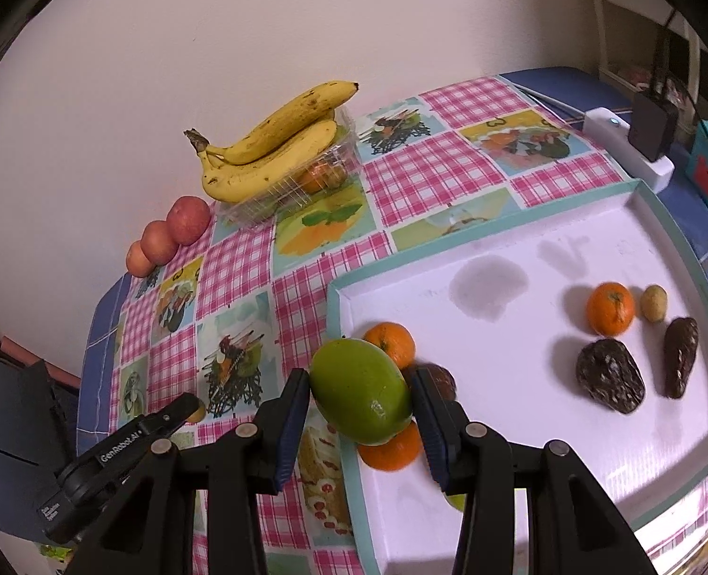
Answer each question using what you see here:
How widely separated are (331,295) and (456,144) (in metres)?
0.221

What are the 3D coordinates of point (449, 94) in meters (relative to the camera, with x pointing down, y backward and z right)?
(-0.275, -0.328, 0.134)

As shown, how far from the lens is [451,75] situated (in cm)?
33.6

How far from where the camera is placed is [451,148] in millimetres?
279

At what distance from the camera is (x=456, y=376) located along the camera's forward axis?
17.5 centimetres

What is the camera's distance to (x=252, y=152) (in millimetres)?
300

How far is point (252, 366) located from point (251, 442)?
198mm

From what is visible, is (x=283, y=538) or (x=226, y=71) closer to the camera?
(x=283, y=538)

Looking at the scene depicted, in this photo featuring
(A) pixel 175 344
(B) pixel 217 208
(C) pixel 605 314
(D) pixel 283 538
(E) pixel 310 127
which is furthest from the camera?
(B) pixel 217 208

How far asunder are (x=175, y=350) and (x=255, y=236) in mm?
182

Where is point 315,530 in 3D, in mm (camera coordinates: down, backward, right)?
(182, -159, -30)

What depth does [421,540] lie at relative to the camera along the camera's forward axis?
0.426 ft

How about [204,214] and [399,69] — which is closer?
[399,69]

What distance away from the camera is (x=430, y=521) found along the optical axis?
135mm

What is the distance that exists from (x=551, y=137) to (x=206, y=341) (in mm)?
442

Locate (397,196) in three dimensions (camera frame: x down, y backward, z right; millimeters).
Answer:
(-87, -266, 41)

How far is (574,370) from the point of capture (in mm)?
141

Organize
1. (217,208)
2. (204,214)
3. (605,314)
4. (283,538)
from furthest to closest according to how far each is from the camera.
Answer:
(217,208)
(204,214)
(283,538)
(605,314)

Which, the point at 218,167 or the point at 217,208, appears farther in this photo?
the point at 217,208

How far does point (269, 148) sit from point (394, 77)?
0.217 meters

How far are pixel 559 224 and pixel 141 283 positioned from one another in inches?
25.86

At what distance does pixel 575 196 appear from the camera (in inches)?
6.51

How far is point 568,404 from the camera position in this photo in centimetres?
13.4
